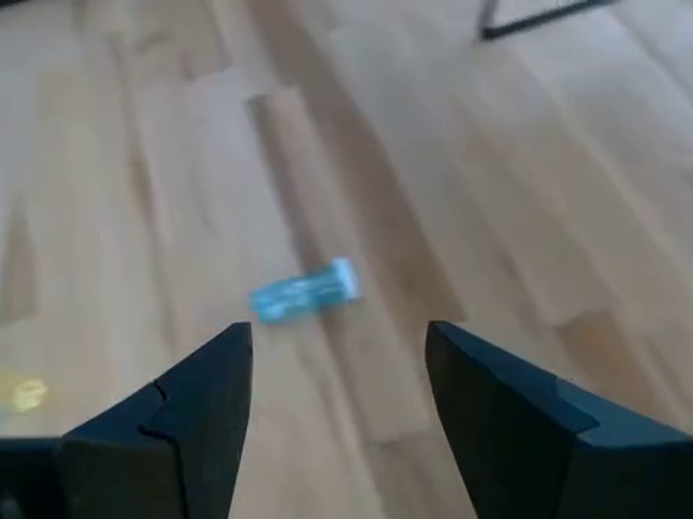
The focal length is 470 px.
Query: For my lab report, what is the width of the blue bottle @ (298,296) (cm)?
Result: 2.4
Query: How much distance separates the camera from the blue bottle @ (298,296) (cm)?
Result: 29.6
Query: How long is the blue bottle @ (298,296) at its longest point (cm)?
Result: 6.9
